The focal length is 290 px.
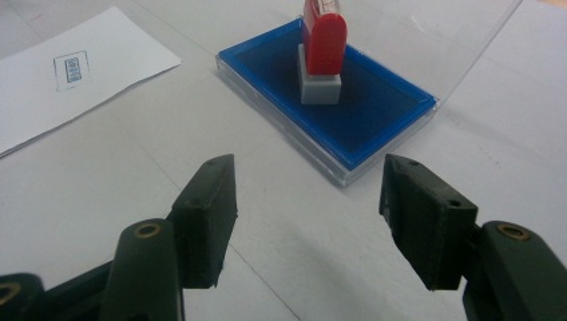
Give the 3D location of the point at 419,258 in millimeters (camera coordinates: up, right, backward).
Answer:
(-27, 37, -79)

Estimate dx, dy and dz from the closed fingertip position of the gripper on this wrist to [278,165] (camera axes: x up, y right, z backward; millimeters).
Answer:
(3, -11, -63)

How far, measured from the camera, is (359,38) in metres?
0.257

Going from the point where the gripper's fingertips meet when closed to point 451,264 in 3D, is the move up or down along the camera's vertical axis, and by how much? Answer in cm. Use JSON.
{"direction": "down", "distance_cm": 1.9}

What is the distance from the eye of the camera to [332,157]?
16.3cm

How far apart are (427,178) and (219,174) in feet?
0.194

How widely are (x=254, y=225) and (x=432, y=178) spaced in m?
0.096

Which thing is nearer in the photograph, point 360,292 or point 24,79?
point 360,292

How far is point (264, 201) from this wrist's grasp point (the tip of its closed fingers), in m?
0.055

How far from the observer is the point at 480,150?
18.5 centimetres

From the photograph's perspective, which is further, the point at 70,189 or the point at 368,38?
the point at 368,38

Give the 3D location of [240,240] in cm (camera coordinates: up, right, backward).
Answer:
(-4.1, -2.2, -14.9)

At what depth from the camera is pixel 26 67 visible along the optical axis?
0.224 m

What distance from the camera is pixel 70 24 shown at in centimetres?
26.8

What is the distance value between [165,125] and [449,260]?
177 millimetres

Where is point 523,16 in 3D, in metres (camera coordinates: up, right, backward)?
(0.141, 0.236, -0.284)

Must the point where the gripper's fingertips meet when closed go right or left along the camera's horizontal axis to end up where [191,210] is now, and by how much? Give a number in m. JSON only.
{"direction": "left", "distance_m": 0.031}

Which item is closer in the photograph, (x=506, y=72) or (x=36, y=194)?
(x=36, y=194)

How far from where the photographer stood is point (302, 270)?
0.459 feet

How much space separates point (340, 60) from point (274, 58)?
62 millimetres

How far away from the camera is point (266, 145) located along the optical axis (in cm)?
18.4

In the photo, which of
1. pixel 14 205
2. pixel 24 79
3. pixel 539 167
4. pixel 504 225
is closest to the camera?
pixel 504 225

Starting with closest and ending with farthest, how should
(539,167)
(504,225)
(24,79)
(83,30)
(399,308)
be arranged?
1. (504,225)
2. (399,308)
3. (539,167)
4. (24,79)
5. (83,30)

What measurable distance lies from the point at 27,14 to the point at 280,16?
9.53 inches

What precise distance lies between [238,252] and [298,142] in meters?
0.076

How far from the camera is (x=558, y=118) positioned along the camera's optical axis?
0.665 feet

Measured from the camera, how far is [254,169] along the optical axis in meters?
0.173
